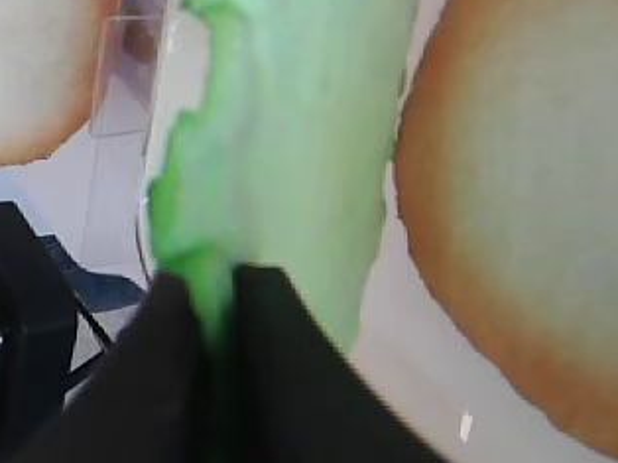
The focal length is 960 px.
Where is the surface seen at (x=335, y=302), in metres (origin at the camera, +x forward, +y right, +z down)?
(0.149, 0.004, 0.011)

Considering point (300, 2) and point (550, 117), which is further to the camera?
point (550, 117)

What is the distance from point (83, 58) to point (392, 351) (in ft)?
0.477

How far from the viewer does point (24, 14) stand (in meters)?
0.290

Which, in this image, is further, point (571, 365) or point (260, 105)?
point (571, 365)

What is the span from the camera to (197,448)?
10.1 centimetres

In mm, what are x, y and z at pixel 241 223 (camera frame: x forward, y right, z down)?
(127, -9, -1)

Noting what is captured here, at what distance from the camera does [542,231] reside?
178mm

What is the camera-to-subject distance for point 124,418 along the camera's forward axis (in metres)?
0.083

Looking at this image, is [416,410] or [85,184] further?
[85,184]

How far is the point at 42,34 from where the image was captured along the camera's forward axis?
0.974 ft

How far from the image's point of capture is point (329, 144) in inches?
5.52

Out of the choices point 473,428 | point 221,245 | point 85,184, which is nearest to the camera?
point 221,245

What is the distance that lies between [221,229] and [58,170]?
11.81 inches

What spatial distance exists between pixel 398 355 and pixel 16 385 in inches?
10.28

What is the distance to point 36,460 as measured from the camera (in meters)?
0.076

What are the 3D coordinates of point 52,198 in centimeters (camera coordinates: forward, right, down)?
(41.4, -11.3, -1.4)

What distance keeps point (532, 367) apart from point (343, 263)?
5.3 cm

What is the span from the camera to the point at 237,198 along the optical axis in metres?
0.125

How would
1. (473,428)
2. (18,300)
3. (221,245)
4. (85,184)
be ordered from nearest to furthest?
1. (221,245)
2. (473,428)
3. (85,184)
4. (18,300)

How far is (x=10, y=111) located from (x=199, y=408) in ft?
0.743

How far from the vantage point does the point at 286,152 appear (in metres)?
0.132

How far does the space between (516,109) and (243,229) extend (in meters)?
0.073
